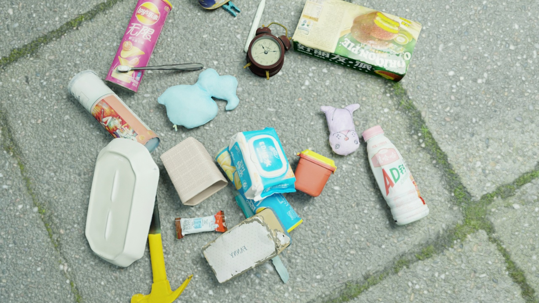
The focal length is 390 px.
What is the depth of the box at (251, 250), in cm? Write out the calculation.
Opposite edges: (209, 265), (282, 225)
Physical size: about 16.0 cm
Size in pixels = sqrt((282 - 209)^2 + (265 - 225)^2) = 83 px
Depth = focal length * physical size / size in pixels = 390 * 16.0 / 83 = 75.2 cm
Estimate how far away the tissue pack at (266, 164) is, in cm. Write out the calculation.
Opposite edges: (241, 131), (263, 199)
Physical size: about 13.4 cm
Size in pixels = sqrt((263 - 241)^2 + (199 - 131)^2) = 71 px
Depth = focal length * physical size / size in pixels = 390 * 13.4 / 71 = 73.6 cm
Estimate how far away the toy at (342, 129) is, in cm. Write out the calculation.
Opposite edges: (345, 106), (345, 155)
Physical size: about 10.0 cm
Size in pixels = 155 - 106 = 49 px
Depth = focal length * physical size / size in pixels = 390 * 10.0 / 49 = 79.6 cm
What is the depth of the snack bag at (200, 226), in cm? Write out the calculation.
Opposite edges: (175, 229), (224, 221)
Physical size: about 10.3 cm
Size in pixels = sqrt((224 - 175)^2 + (229 - 221)^2) = 50 px
Depth = focal length * physical size / size in pixels = 390 * 10.3 / 50 = 80.3 cm
